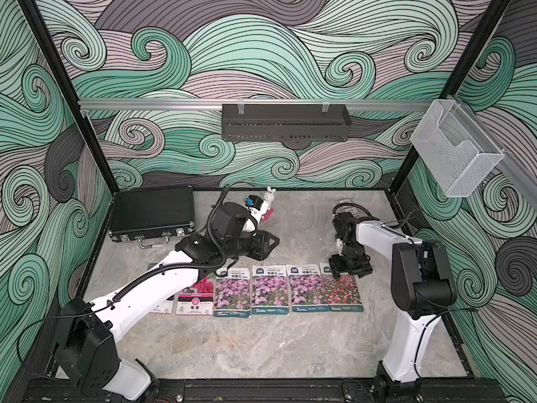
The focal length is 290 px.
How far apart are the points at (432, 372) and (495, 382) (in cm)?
16.0
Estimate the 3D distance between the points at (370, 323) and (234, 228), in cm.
56.9
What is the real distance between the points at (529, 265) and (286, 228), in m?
0.661
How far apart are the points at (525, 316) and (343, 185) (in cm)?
71.3
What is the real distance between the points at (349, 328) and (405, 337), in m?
0.296
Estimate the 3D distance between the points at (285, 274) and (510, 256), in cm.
59.0
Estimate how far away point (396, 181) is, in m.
1.224
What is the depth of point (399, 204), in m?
1.251
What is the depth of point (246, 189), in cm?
125.3
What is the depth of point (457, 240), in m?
0.925
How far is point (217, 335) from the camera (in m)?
0.855
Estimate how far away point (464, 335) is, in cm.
89.6
